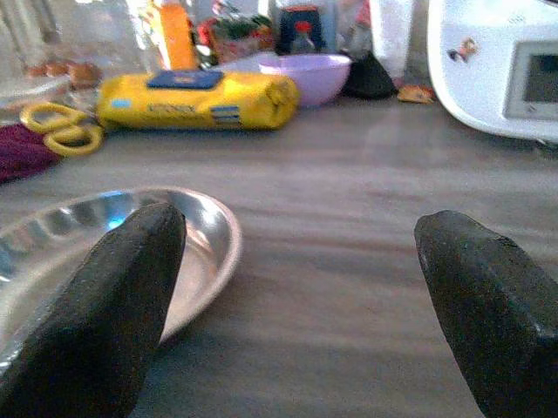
does the spot at <153, 138> sit closer to the lens than the spot at <68, 40> does
Answer yes or no.
Answer: yes
In this picture, how far from the camera is the spot at <387, 200> in inches? Round it. Digits only.
Answer: 11
Estimate depth: the spot at <278, 184>. [inches] Round it. Digits only.
Answer: 12
The spot at <492, 30> vs the spot at <370, 368>, which is nearer the lens?
Answer: spot at <370, 368>
Along the viewing direction, how far away is the spot at <214, 232> in inches? Round it. Digits only.
Answer: 8
